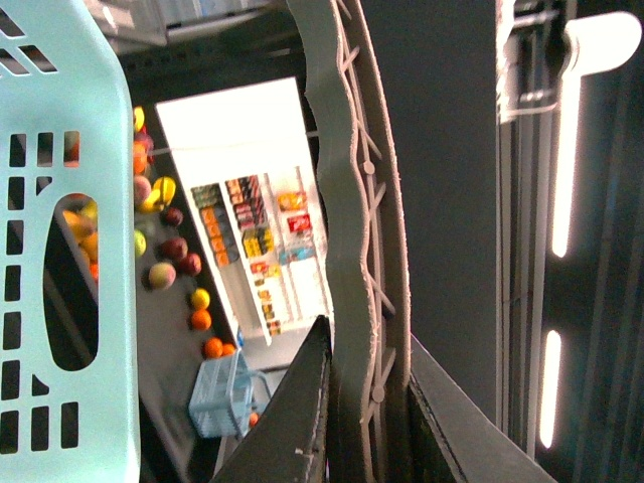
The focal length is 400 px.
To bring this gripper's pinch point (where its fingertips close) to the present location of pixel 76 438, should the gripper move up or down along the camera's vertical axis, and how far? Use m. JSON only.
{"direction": "down", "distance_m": 0.088}

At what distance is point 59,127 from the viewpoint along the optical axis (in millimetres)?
238

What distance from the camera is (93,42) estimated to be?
0.218 meters

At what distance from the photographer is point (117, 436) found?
22.9 centimetres

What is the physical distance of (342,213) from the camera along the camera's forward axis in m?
0.082

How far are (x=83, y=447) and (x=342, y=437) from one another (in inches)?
8.64

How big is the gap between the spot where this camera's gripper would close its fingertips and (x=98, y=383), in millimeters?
198

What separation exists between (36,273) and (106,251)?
0.044m

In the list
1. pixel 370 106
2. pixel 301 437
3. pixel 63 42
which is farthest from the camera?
pixel 63 42

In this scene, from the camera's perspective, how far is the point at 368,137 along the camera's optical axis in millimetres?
85

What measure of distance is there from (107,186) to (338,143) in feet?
0.684

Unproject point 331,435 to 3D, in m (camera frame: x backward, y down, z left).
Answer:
(-0.075, 0.036, -0.002)

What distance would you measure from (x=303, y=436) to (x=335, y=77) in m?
0.069

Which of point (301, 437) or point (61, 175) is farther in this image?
point (61, 175)

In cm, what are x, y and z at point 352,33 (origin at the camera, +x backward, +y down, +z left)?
(-8.8, -4.7, -0.7)

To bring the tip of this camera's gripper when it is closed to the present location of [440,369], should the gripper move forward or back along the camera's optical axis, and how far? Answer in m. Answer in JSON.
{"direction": "back", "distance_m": 0.028}

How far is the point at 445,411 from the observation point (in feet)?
0.215

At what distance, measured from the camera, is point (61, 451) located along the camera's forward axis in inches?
8.80

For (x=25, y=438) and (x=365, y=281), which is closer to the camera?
(x=365, y=281)

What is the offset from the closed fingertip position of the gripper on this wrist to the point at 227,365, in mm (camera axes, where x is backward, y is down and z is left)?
(-1342, 413, 345)

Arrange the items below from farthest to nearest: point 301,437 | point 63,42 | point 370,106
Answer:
point 63,42
point 370,106
point 301,437

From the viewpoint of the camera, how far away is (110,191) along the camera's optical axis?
242 millimetres

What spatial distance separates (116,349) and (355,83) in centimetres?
21.8

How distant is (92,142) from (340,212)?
0.222m

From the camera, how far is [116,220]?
0.241 m

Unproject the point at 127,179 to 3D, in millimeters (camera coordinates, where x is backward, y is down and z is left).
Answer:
(-248, -41, 121)

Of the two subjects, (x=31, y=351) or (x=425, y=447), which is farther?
(x=31, y=351)
